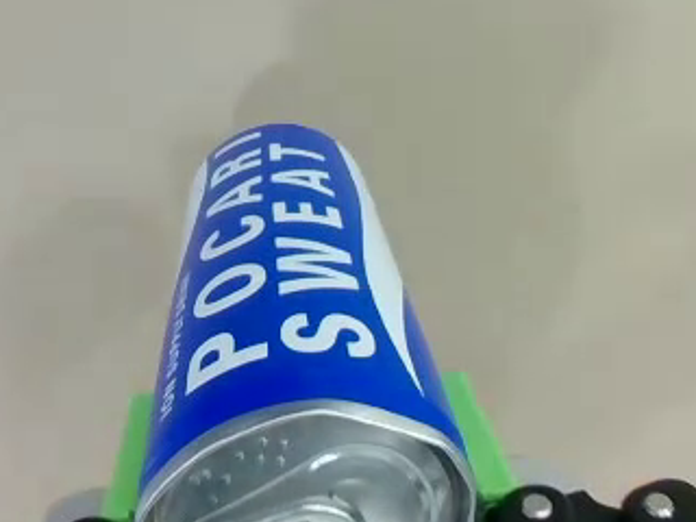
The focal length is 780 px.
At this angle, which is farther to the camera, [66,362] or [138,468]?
[66,362]

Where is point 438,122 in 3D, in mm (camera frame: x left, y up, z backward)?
(-35, 53, -299)

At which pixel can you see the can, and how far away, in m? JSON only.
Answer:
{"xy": [301, 362], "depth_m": 0.115}

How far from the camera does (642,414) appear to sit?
1.144ft

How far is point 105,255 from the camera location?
0.309 m

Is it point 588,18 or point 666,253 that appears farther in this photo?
point 666,253

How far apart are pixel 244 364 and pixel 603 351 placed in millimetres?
255

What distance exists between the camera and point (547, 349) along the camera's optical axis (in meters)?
0.334

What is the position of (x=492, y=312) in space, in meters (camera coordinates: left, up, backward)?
(-0.061, -0.022, -0.326)

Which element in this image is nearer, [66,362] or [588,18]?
[588,18]

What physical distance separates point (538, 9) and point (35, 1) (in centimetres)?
19.4

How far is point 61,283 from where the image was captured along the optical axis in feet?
1.025

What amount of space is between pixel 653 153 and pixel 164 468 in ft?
0.855

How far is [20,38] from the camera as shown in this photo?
278mm

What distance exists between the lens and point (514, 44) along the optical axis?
290mm

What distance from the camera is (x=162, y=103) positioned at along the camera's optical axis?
0.290 m

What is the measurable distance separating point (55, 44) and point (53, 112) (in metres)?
0.027

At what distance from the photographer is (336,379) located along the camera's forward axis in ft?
0.367
